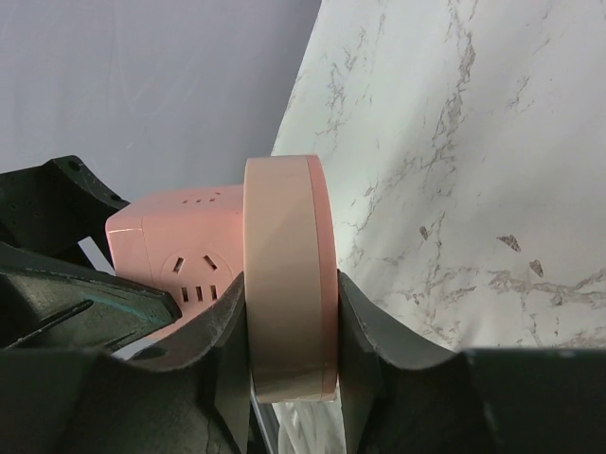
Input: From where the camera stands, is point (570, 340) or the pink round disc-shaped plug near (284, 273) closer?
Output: The pink round disc-shaped plug near (284, 273).
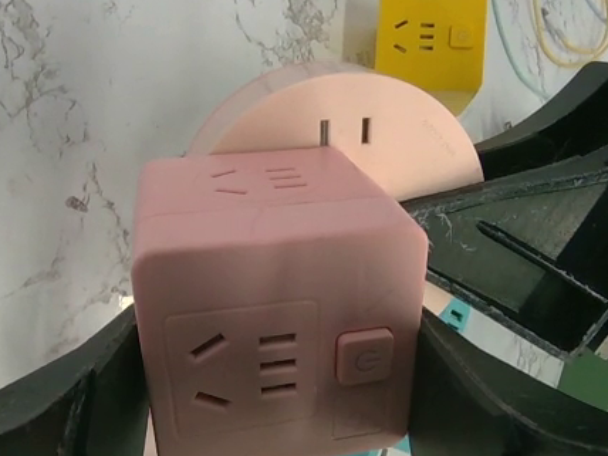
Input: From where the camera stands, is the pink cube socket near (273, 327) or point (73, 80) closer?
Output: The pink cube socket near (273, 327).
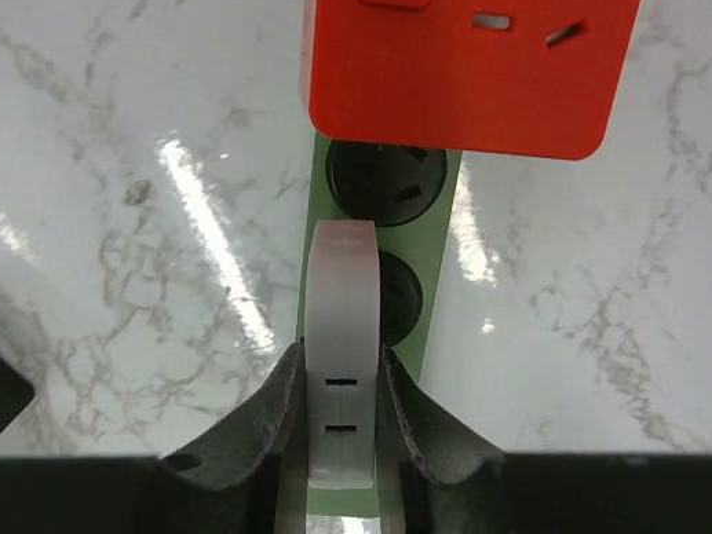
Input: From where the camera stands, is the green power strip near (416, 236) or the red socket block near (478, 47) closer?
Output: The red socket block.
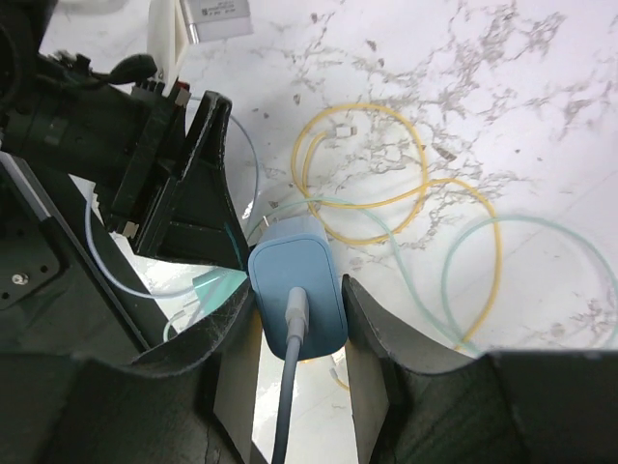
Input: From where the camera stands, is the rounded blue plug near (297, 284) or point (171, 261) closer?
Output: The rounded blue plug near (297, 284).
